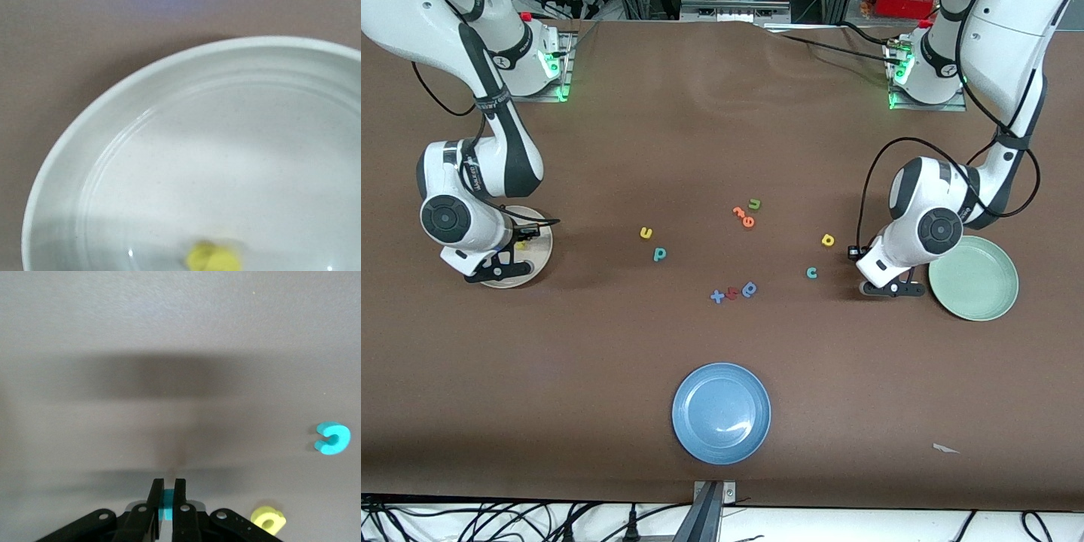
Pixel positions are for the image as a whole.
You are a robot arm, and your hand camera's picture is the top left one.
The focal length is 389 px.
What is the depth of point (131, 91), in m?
0.14
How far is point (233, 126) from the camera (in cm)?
16.1
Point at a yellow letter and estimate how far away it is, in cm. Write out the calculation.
Location: (215, 262)
Endpoints: (186, 257), (241, 269)
Apparent span = sqrt((241 - 186)**2 + (269 - 257)**2) = 56 px
Real span ~ 2.8 cm
Distance from the camera = focal length * real span / apparent span = 389 * 2.8 / 56 = 19.4 cm
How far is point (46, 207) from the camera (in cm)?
15.6
